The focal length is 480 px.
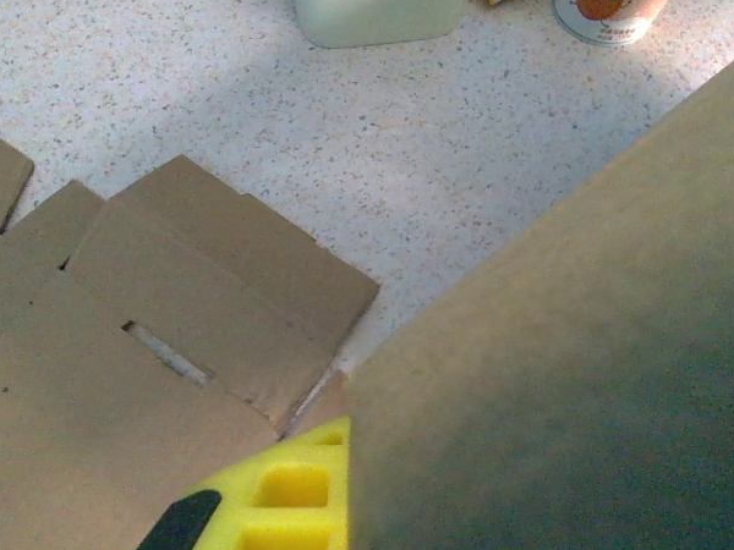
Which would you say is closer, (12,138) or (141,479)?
(141,479)

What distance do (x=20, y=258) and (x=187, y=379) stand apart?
0.13 metres

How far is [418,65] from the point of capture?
33.4 cm

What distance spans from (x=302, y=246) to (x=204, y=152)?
9.5 centimetres

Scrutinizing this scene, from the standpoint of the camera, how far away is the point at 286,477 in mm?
71

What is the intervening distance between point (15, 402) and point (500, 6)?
0.41 m

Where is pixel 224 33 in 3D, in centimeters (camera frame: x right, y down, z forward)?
(-10.4, -17.6, 34.1)

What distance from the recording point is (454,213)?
297 millimetres

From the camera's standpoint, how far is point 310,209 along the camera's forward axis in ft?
0.97

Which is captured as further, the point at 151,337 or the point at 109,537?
the point at 151,337

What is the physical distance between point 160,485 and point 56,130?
0.785ft

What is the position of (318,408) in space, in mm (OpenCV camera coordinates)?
(-26, 72, 257)

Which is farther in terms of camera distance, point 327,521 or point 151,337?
point 151,337

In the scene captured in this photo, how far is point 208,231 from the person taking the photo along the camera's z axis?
0.913 ft

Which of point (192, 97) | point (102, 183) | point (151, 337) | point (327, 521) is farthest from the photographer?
point (192, 97)

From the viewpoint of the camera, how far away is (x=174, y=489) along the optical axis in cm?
24.5

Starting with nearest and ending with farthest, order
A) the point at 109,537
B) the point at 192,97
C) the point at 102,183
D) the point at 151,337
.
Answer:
the point at 109,537 → the point at 151,337 → the point at 102,183 → the point at 192,97

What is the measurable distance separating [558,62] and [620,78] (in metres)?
0.04

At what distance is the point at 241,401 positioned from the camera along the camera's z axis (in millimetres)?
258

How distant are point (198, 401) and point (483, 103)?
0.26 m

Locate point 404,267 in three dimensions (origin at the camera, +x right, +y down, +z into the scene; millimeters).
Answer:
(22, -5, 286)

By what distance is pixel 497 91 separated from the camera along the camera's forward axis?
328 millimetres

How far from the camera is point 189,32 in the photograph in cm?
34.1
